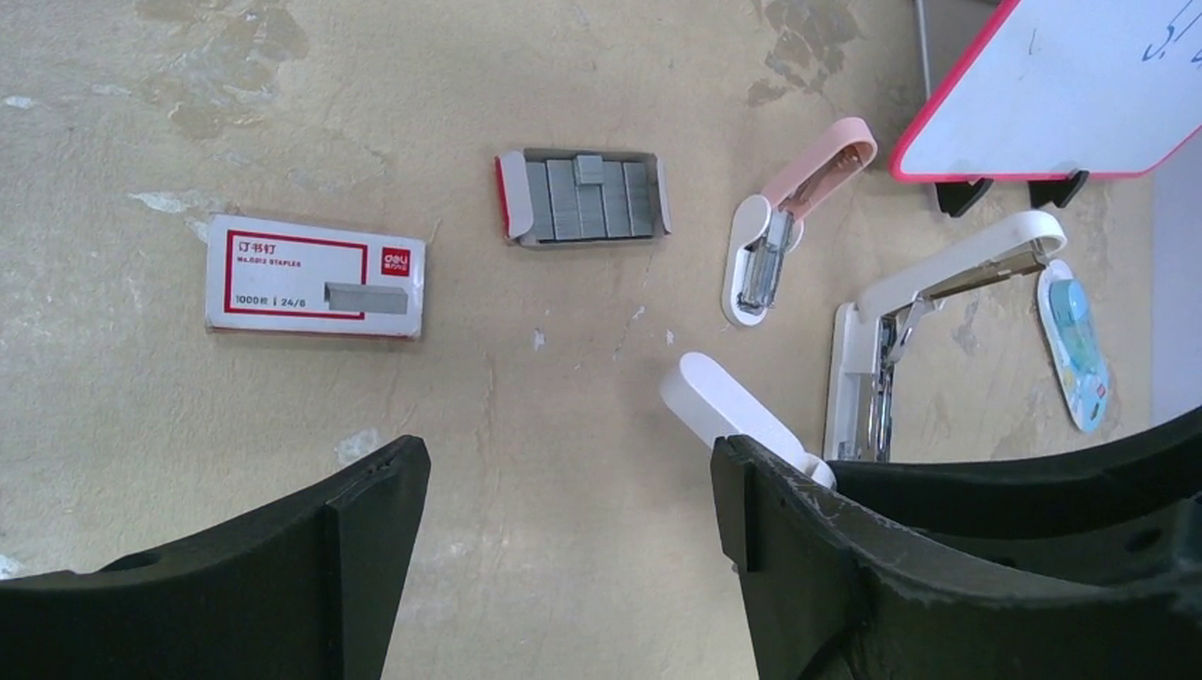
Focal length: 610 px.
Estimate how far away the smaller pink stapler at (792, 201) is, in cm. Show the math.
Physical span ≈ 10.5 cm
Opposite edges: (723, 302), (850, 118)
Span in the image = sqrt((850 - 723)^2 + (302 - 118)^2) = 224 px
Depth = focal length * physical span / span in the image = 610 * 10.5 / 224 = 28.6 cm
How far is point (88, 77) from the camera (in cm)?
18.8
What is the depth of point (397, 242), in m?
0.22
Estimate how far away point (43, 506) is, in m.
0.18
